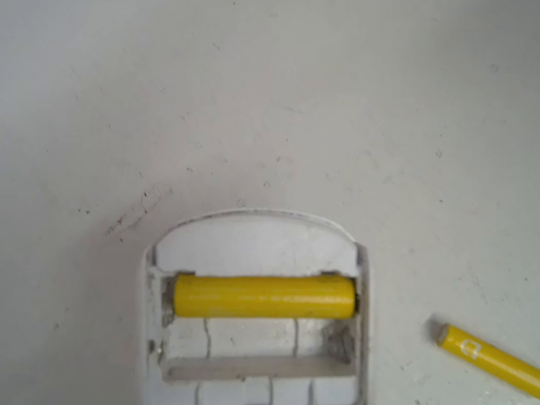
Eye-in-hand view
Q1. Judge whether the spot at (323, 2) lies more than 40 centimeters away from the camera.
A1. No.

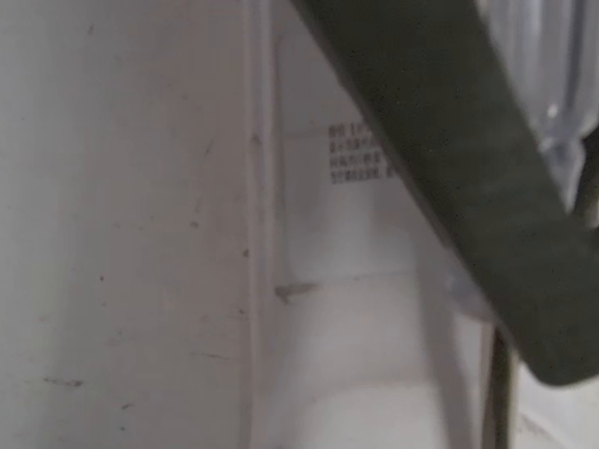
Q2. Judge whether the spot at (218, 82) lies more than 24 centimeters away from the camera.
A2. No.

